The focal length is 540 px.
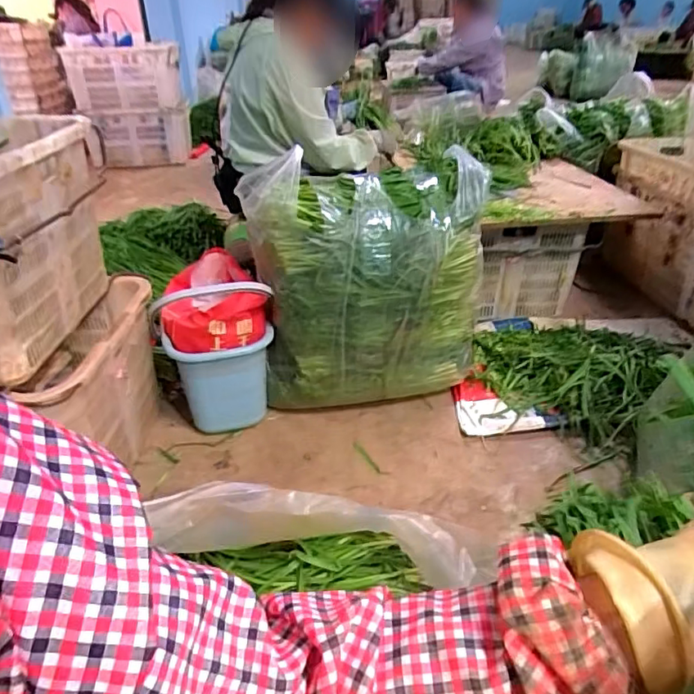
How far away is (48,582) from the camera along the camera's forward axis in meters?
0.18

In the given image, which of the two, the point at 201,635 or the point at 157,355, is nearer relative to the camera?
the point at 201,635

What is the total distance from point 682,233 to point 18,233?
1667mm

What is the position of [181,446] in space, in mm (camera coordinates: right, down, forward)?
(-399, 240, 1304)

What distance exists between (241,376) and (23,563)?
1117mm

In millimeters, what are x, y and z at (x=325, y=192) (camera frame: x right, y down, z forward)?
(-45, -321, 1128)

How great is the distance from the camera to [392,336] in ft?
4.08

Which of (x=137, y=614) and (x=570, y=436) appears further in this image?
(x=570, y=436)

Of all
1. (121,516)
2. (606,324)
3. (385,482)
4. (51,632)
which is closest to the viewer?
(51,632)

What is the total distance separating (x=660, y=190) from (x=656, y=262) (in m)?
0.22

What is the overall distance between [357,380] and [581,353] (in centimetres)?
58.8

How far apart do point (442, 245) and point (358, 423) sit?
0.48 metres

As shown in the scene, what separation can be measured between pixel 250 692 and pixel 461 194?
3.414 feet

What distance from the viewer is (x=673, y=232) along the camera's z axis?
161.6 cm

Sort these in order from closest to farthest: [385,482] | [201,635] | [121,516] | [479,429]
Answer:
[121,516] < [201,635] < [385,482] < [479,429]

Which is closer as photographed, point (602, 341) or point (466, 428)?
point (466, 428)

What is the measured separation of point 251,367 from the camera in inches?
49.88

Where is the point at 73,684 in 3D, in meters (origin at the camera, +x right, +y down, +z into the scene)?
(-0.095, 0.117, 0.187)

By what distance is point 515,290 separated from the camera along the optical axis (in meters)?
1.60

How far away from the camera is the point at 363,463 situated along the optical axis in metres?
1.24

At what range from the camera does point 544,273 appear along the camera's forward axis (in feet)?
5.16

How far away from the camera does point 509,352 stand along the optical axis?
4.794 feet

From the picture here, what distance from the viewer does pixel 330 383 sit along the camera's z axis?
4.306 feet
